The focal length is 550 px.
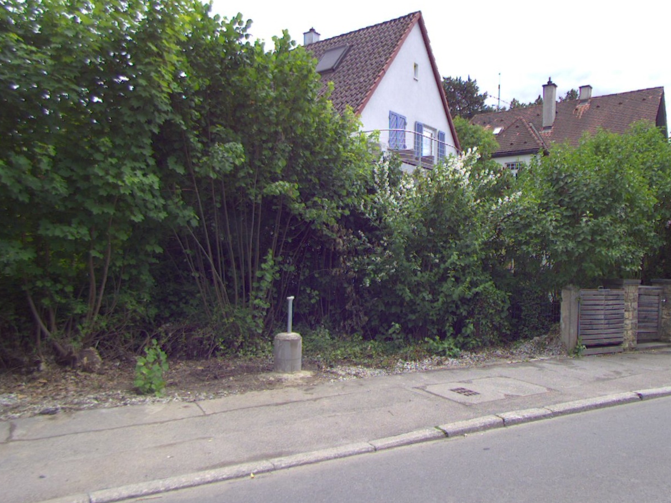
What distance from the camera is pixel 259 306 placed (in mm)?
8868

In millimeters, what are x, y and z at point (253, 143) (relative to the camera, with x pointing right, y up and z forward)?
(-1323, 1677, 8944)

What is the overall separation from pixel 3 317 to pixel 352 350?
16.4ft

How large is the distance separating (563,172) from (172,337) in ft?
23.6

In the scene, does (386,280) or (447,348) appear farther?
(386,280)

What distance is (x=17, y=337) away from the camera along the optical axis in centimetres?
736

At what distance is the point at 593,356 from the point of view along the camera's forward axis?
8.69 m

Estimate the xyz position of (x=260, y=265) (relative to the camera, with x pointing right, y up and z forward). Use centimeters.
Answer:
(-120, -21, 877)

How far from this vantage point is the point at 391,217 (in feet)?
31.6

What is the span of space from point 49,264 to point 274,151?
11.6 ft

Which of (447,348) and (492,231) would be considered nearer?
(447,348)

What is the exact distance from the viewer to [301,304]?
33.4 feet

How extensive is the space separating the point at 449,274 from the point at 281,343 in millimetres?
3451

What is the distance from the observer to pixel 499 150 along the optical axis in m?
28.6

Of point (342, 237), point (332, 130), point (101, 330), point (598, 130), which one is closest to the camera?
point (101, 330)

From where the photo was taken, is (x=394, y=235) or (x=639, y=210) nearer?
(x=394, y=235)

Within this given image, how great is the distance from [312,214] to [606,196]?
5.03 metres

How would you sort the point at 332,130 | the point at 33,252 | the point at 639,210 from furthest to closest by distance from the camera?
the point at 639,210, the point at 332,130, the point at 33,252

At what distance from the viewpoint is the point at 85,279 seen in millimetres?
7371

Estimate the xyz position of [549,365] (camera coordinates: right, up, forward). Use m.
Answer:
(3.12, -1.60, 7.93)

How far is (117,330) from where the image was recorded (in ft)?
26.4

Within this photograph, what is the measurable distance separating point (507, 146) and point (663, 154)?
1785cm

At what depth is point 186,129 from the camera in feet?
25.0
